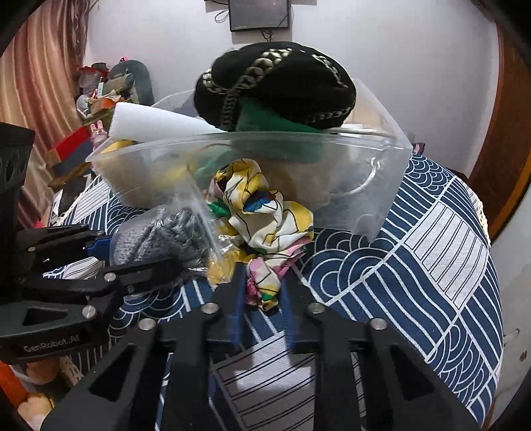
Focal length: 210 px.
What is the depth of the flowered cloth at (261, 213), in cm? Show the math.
Physical span ≈ 6.6 cm
Edges: (240, 159), (285, 272)
Span in pixels = sqrt((285 - 240)^2 + (272 - 159)^2) = 122 px
Distance = focal length * physical span / span in pixels = 210 * 6.6 / 122 = 11.4 cm
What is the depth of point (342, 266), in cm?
12.2
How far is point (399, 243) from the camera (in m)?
0.120
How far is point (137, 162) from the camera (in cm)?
12.9
